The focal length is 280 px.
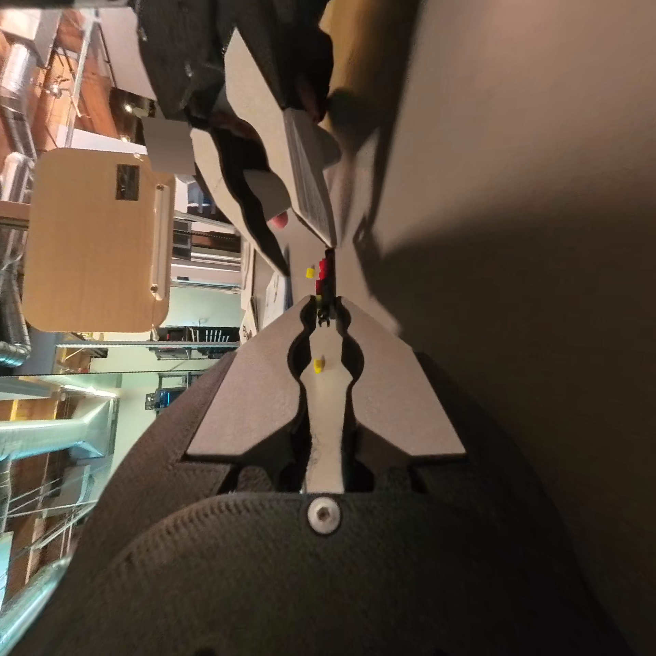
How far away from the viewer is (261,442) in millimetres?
66

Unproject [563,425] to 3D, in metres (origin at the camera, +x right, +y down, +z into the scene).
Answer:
(0.059, 0.024, 0.069)

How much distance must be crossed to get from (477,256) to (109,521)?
11.8 centimetres

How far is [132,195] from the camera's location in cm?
51.7

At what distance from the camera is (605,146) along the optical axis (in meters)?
0.06

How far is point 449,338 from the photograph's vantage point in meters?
0.10

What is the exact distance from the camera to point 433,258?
111 mm

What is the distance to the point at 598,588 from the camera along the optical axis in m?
0.06

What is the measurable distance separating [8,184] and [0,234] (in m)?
0.53

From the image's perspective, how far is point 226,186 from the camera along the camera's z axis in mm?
167

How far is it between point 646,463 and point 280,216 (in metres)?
0.24

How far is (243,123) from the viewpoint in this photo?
179mm

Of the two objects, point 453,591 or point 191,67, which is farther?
point 191,67

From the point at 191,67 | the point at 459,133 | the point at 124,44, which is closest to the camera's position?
the point at 459,133

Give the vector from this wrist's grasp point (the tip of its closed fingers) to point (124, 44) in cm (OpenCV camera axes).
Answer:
(-363.4, -505.6, 477.2)

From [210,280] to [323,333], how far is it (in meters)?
4.54

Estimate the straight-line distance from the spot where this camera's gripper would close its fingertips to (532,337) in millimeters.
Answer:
96

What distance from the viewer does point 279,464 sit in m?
0.07

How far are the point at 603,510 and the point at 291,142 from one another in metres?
0.17

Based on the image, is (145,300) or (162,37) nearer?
(162,37)

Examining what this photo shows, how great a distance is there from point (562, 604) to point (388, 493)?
0.03 metres

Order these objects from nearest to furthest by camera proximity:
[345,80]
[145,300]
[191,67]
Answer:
[191,67]
[345,80]
[145,300]

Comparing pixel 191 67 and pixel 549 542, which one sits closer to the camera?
pixel 549 542

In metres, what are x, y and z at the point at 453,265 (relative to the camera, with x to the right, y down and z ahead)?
(0.046, -0.023, 0.101)

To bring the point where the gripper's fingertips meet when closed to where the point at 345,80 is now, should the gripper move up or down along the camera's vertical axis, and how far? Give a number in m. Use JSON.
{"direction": "up", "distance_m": 0.157}

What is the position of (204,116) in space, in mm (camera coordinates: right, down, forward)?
(-73, -125, 162)

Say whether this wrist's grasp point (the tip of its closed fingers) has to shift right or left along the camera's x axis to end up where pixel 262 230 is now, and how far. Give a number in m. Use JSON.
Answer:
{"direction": "left", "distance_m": 0.042}
